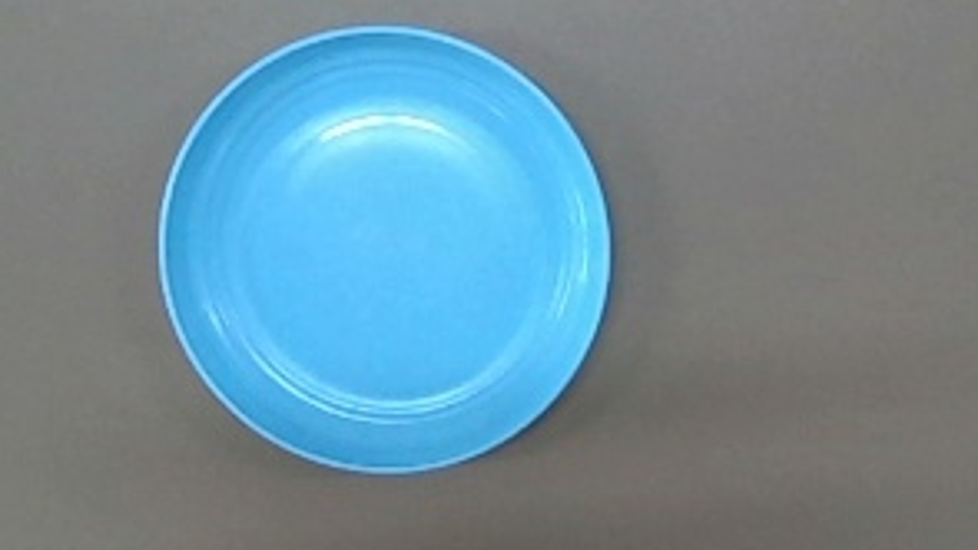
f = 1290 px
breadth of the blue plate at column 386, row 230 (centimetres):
19.7
